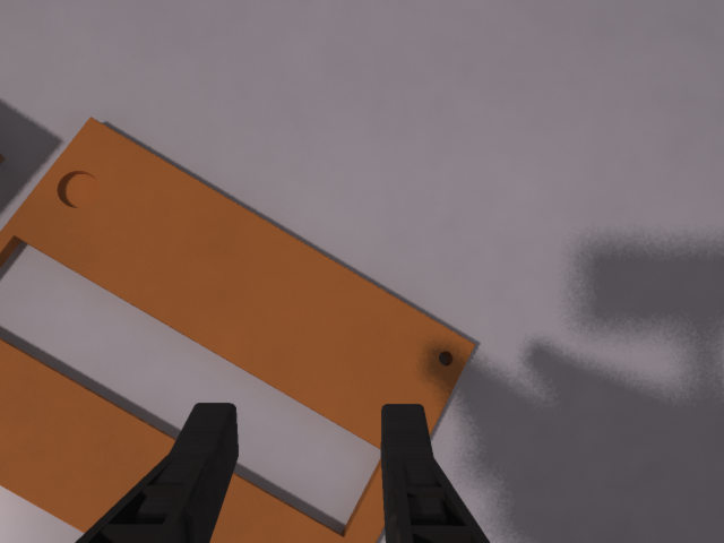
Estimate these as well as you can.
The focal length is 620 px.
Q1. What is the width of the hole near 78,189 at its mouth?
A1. Around 1.7 cm

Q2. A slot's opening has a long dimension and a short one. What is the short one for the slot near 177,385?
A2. Around 3.7 cm

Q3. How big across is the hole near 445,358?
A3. Around 0.6 cm

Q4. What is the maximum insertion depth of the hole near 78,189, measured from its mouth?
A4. Around 0.4 cm

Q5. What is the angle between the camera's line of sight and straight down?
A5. Around 16 deg

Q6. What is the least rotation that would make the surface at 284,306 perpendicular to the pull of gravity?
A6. Around 0 deg

